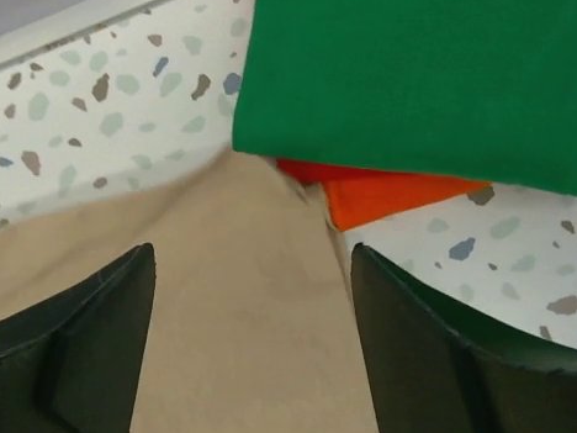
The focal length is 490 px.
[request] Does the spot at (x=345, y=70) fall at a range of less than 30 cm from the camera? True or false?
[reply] True.
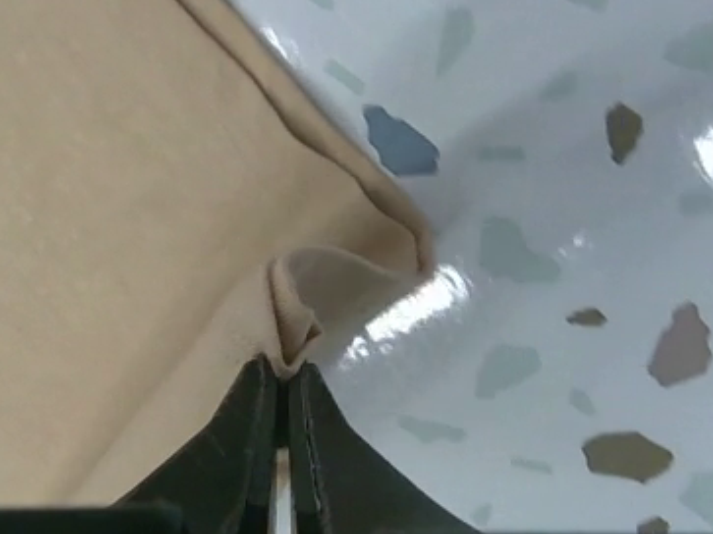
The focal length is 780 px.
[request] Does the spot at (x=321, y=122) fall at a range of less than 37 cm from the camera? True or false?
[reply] True.
